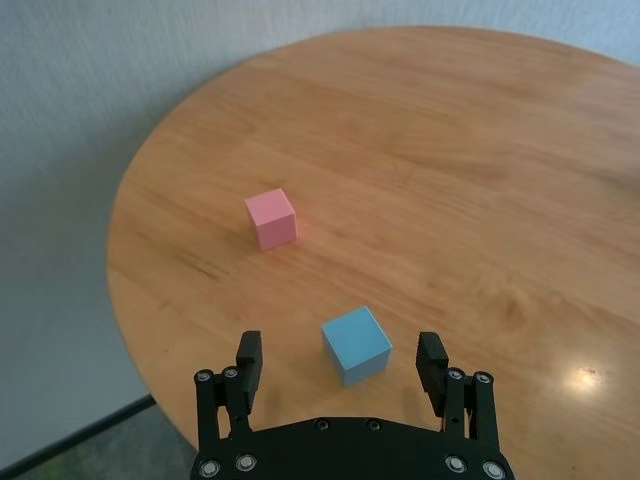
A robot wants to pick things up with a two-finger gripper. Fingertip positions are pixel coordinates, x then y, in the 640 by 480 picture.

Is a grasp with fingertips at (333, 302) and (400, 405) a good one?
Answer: Yes

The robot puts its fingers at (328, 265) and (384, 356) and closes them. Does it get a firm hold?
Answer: No

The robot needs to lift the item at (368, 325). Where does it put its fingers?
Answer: [[315, 373], [392, 335]]

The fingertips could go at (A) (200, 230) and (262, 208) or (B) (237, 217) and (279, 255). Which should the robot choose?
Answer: B

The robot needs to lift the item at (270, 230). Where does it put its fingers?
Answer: [[241, 238], [303, 216]]

